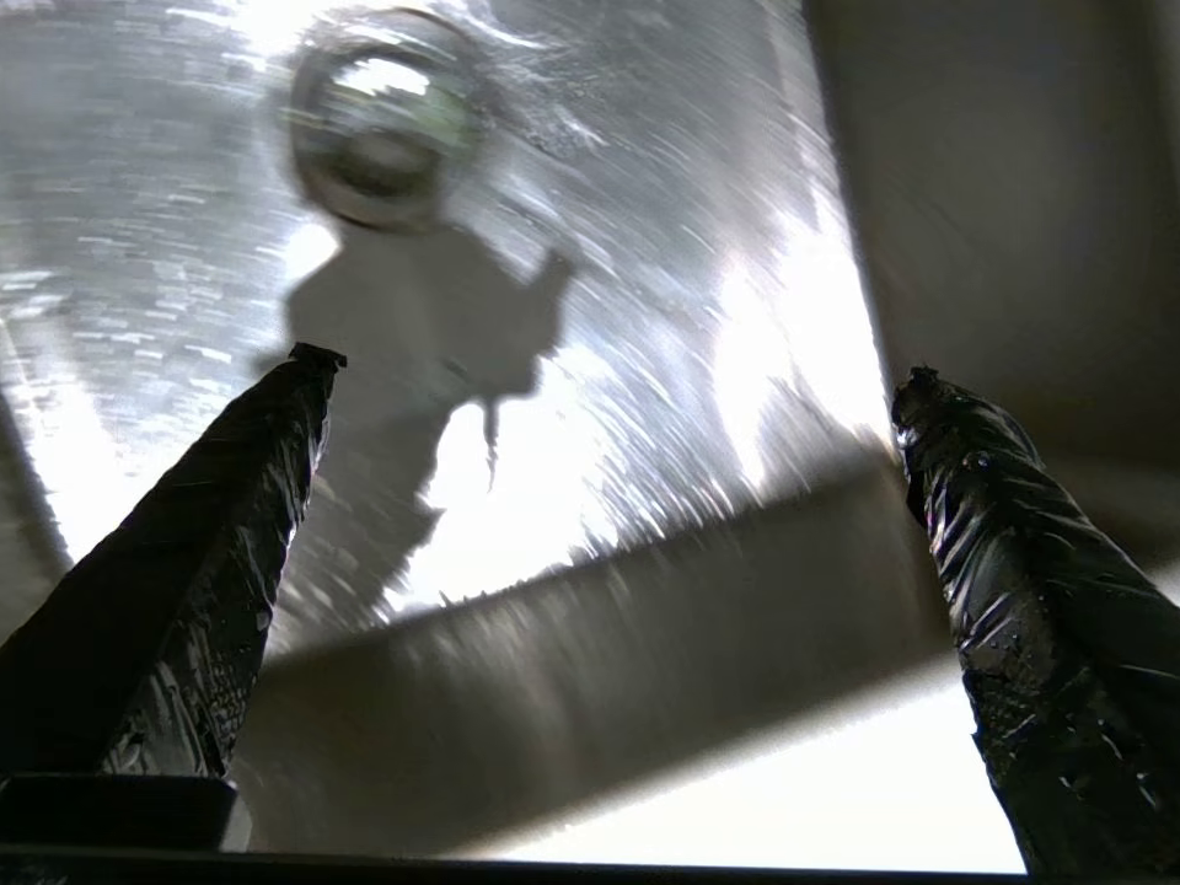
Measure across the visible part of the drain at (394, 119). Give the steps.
Actual size ≈ 10.2 cm
Edge pixels: (292, 109), (481, 128)
Size in pixels = √((481 − 292)² + (128 − 109)²) = 190 px
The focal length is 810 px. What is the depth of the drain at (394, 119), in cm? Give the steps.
Depth = focal length × actual size / size in pixels = 810 × 10.2 / 190 = 43.5 cm
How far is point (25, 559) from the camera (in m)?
0.43
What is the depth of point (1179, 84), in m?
0.28
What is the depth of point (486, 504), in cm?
48.2
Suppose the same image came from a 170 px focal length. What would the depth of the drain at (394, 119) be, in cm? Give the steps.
Depth = focal length × actual size / size in pixels = 170 × 10.2 / 190 = 9.1 cm
